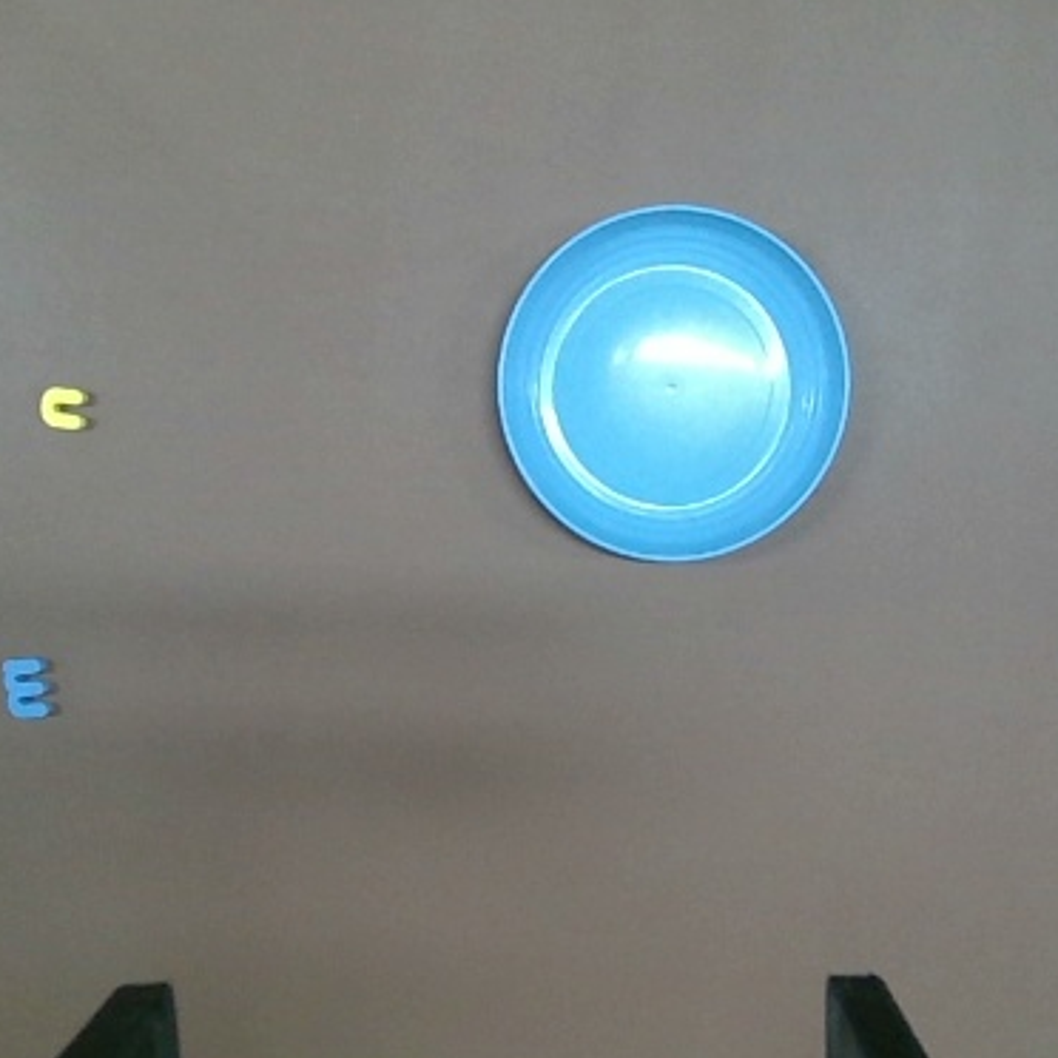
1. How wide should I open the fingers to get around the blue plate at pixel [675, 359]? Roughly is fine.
The physical width of the blue plate at pixel [675, 359] comes out to 20 centimeters.
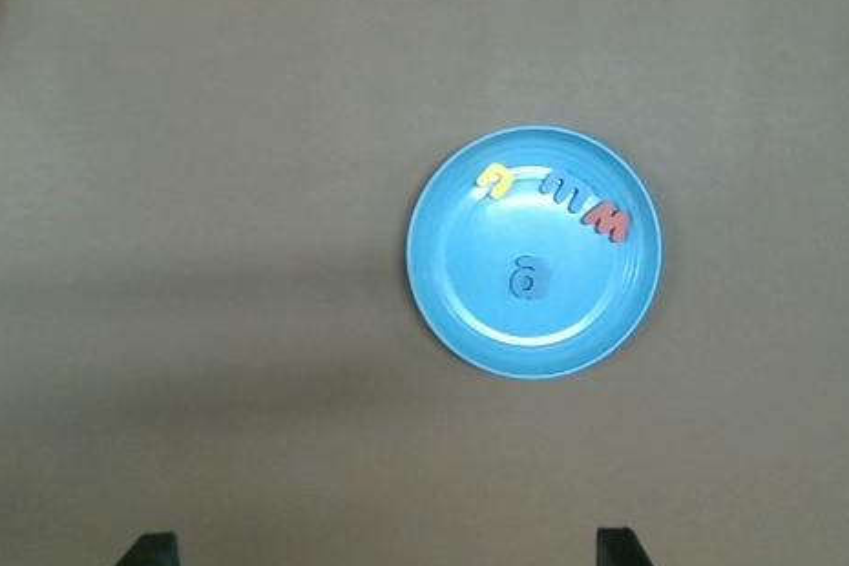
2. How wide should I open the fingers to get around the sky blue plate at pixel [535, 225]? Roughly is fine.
The physical width of the sky blue plate at pixel [535, 225] comes out to 20 centimeters.
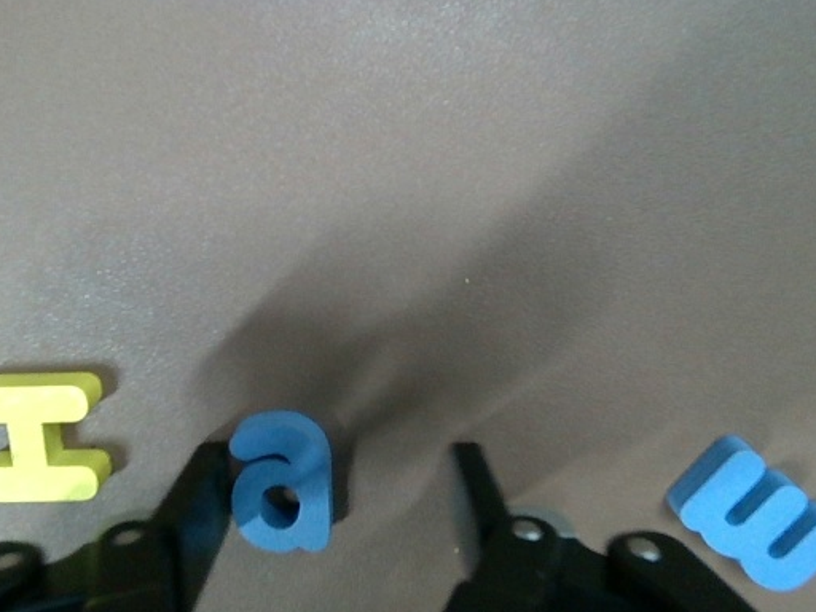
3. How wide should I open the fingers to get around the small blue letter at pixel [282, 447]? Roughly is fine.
The physical width of the small blue letter at pixel [282, 447] comes out to 2 centimeters.
